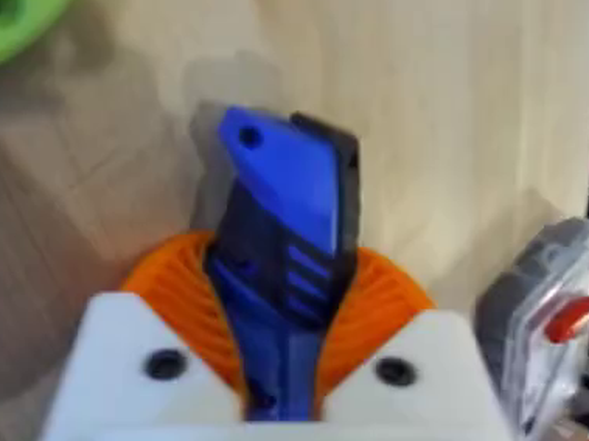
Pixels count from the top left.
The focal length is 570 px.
Input: For this image, is the blue screwdriver near (283, 224) less than 0.29 m away from the camera? Yes or no?
Output: Yes
Input: So how far away from us is the spot at pixel (515, 423) in this picture (meters)? Answer in a sentence.
Output: The distance from the camera to the spot at pixel (515, 423) is 0.444 m.
Input: Distance of the spot at pixel (135, 160) from the lens (meters)? Answer in a sentence.
Output: In this image, the depth of the spot at pixel (135, 160) is roughly 0.163 m.
Input: checking depth order, the spot at pixel (308, 225) or the spot at pixel (101, 353) nearer the camera? Answer in a sentence.
Output: The nearer to the camera, of the spot at pixel (308, 225) and the spot at pixel (101, 353), is the spot at pixel (101, 353).
Input: Which of the spot at pixel (330, 278) and the spot at pixel (549, 337) is the camera farther from? Answer in a sentence.
Output: Checking the spot at pixel (330, 278) against the spot at pixel (549, 337), the farther from the camera turns out to be the spot at pixel (549, 337).
Input: Would the spot at pixel (193, 399) be more than 0.2 m from the camera in this shot? Yes or no?
Output: No
Input: Give an estimate of the distance between the spot at pixel (549, 337) and the blue screwdriver near (283, 224). Measure in meters. Answer in a sentence.
Output: distance from the spot at pixel (549, 337) to the blue screwdriver near (283, 224) is roughly 0.314 m
